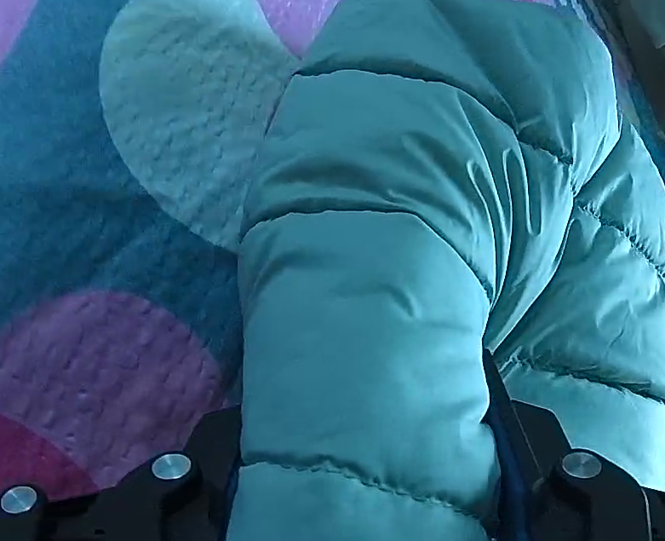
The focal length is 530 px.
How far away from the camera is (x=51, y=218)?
0.12m

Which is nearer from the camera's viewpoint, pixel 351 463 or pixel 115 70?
pixel 351 463

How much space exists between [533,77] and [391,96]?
42 mm

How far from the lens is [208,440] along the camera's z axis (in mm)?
92

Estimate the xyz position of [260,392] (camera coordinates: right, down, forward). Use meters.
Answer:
(-0.013, 0.022, 0.093)

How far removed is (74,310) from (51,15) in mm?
89

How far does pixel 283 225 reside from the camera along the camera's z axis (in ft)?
0.36

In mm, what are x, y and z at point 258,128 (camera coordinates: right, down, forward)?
(-27, -50, 181)

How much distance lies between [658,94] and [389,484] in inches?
45.80

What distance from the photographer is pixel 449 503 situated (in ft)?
0.26

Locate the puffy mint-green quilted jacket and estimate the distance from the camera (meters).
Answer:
(422, 216), 0.106 meters

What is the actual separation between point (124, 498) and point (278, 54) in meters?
0.17

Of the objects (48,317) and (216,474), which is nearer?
(216,474)

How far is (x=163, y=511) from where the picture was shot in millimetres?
73

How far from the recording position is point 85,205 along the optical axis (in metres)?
0.13

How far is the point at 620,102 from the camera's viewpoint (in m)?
0.65

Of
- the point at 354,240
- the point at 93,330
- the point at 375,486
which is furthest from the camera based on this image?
the point at 93,330

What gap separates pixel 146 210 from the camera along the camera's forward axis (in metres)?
0.14
